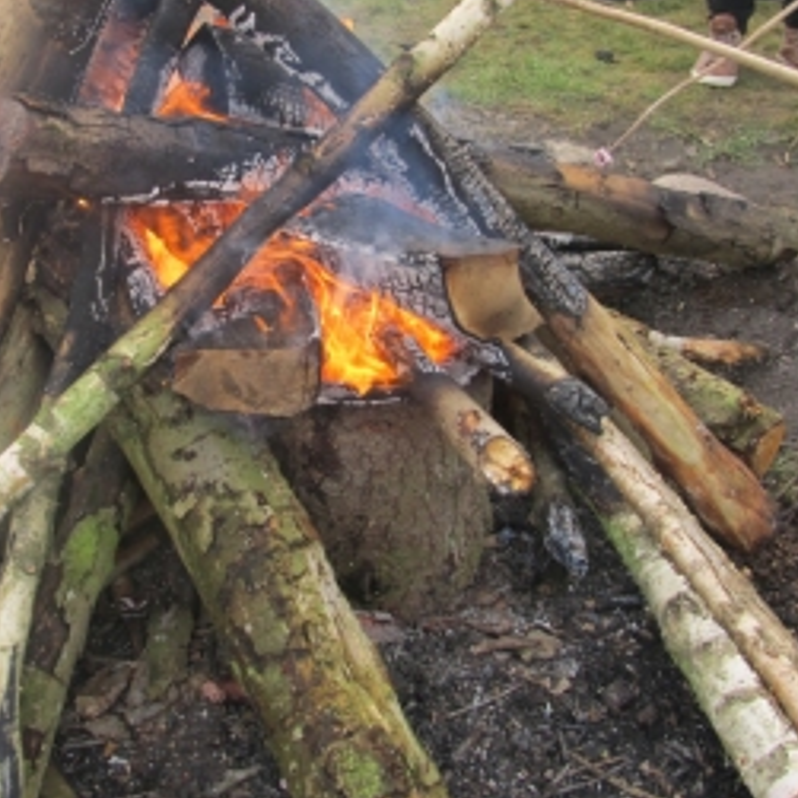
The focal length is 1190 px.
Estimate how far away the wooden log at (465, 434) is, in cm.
240.8
